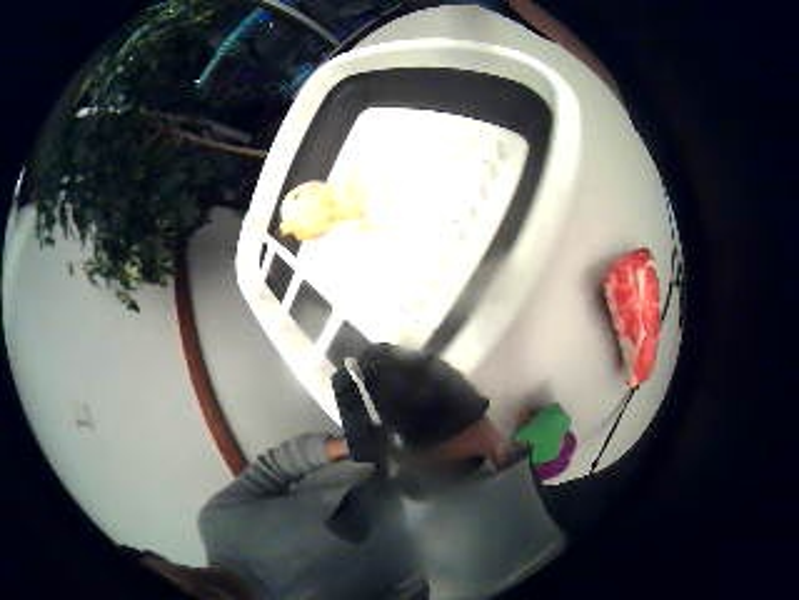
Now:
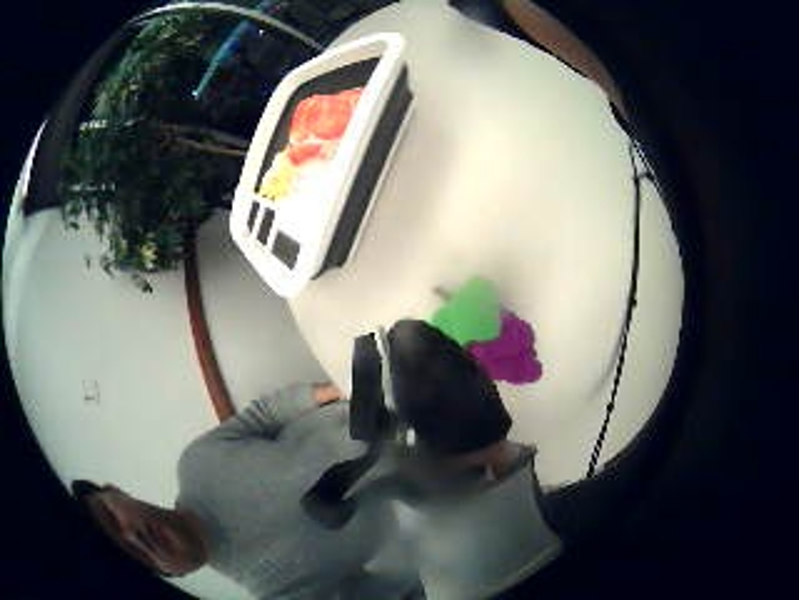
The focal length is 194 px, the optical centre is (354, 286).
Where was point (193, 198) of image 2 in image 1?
[185, 204]
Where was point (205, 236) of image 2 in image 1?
[200, 241]
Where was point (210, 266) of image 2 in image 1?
[203, 271]
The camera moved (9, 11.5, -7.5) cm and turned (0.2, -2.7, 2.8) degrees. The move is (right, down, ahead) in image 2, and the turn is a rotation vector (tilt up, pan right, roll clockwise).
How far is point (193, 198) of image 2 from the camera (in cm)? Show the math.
In image 1: (185, 204)
Lens distortion: too large to triangulate
Depth by eye ≈ 61.0 cm
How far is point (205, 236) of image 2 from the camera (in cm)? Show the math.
In image 1: (200, 241)
Lens distortion: too large to triangulate
Depth by eye ≈ 157.0 cm
